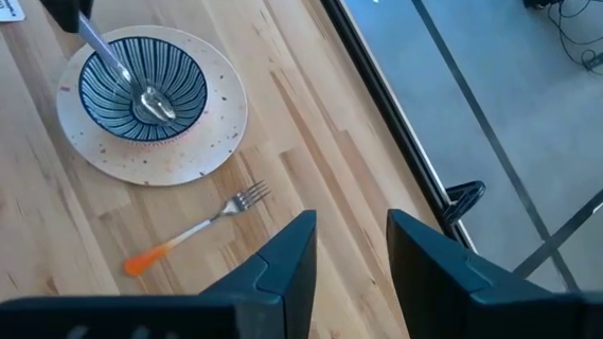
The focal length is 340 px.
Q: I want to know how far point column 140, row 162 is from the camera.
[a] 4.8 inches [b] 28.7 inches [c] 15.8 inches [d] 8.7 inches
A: [c] 15.8 inches
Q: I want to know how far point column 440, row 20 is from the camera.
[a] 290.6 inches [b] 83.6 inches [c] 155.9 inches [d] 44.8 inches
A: [b] 83.6 inches
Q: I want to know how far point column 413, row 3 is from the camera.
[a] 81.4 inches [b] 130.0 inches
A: [a] 81.4 inches
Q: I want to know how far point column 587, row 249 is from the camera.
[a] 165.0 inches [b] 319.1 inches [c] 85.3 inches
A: [c] 85.3 inches
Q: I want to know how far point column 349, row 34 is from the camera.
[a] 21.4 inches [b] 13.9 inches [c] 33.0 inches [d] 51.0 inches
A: [a] 21.4 inches
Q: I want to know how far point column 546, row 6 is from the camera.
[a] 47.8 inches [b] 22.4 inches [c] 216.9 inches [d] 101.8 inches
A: [d] 101.8 inches
